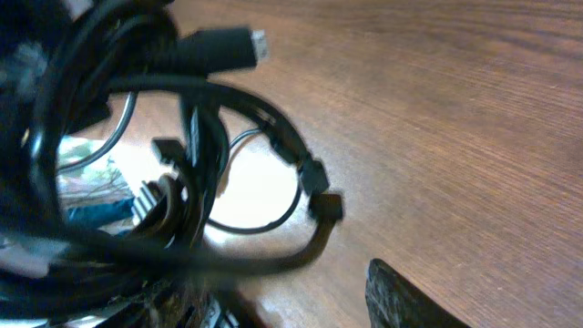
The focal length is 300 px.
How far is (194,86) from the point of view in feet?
0.321

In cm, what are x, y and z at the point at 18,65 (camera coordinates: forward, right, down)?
(6.4, -5.9, -2.1)

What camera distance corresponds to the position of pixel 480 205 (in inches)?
7.75

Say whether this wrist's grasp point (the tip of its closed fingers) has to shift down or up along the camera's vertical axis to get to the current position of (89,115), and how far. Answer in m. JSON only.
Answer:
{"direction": "up", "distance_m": 0.047}

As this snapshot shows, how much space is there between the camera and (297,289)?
288 millimetres

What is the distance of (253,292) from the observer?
328 millimetres

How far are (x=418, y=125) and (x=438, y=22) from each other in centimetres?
8.2

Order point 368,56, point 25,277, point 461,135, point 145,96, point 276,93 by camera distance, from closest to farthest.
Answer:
point 25,277 < point 461,135 < point 368,56 < point 276,93 < point 145,96

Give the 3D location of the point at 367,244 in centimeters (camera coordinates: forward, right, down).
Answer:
(24.6, 6.6, 6.8)

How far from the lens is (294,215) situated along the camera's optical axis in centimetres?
30.2

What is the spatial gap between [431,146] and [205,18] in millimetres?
409

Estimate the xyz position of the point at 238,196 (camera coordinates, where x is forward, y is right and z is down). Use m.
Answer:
(0.364, -0.062, 0.040)

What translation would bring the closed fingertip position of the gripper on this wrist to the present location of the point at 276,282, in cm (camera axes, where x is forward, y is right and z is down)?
(21.2, -1.3, 8.9)

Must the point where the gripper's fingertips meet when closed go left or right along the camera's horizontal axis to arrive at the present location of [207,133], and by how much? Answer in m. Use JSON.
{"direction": "left", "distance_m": 0.035}

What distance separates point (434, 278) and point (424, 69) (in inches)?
6.23

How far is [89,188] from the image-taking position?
214.1 centimetres

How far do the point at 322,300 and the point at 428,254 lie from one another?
0.106m

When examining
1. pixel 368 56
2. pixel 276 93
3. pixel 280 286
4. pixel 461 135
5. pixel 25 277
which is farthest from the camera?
pixel 276 93

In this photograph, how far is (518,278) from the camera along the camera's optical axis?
17.9cm

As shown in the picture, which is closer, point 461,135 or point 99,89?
point 99,89

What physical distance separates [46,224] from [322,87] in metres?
0.266

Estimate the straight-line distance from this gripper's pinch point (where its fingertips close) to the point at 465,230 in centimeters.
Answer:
16.1

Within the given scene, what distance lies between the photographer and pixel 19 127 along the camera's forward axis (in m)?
0.065

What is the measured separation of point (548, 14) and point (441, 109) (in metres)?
0.082

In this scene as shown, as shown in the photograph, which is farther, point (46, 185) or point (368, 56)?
point (368, 56)

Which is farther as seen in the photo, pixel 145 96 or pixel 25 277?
pixel 145 96

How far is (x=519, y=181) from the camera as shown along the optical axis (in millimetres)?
185
